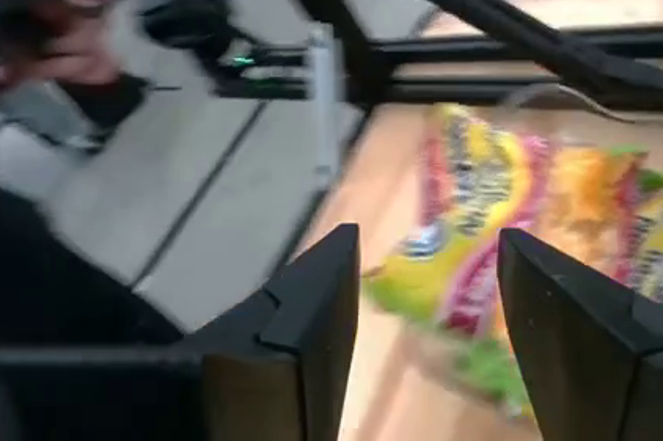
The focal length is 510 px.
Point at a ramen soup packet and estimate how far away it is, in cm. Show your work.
Position in the image: (431, 284)
Endpoints: (421, 321), (499, 131)
Size in the image = √((499 − 421)² + (321 − 131)²) = 205 px
Real size ≈ 9.6 cm
Depth = focal length × real size ÷ size in the image = 510 × 9.6 ÷ 205 = 23.9 cm
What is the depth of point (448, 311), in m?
0.218
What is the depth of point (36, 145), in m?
3.066
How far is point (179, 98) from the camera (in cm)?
258.5
